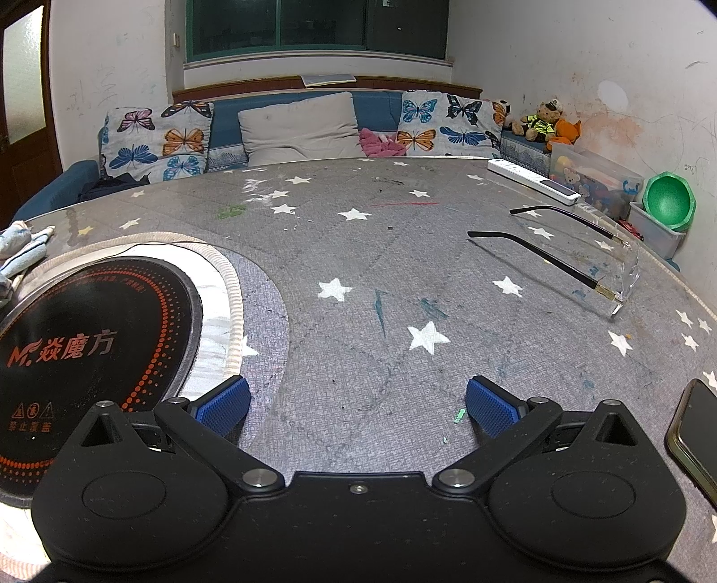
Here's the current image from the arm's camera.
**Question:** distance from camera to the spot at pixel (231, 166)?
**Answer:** 151.4 cm

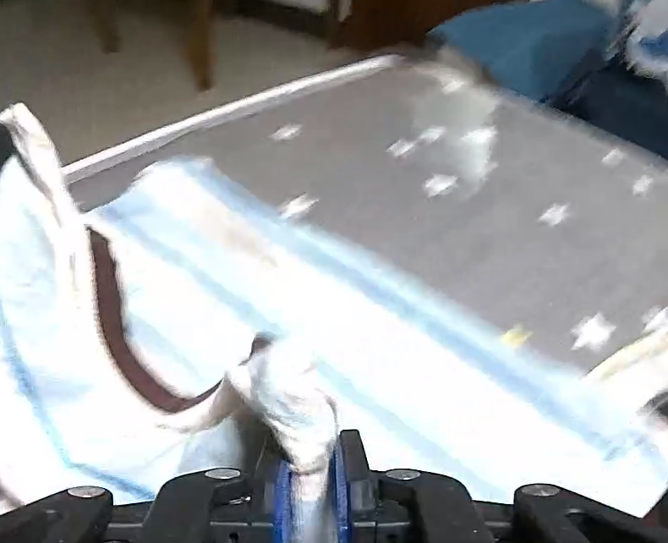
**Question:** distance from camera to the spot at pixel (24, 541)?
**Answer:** 7.3 cm

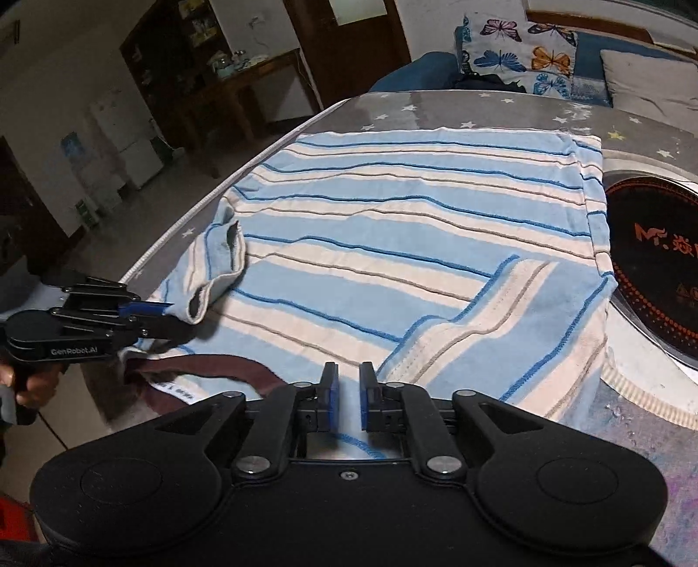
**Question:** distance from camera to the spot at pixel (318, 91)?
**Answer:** 224.4 cm

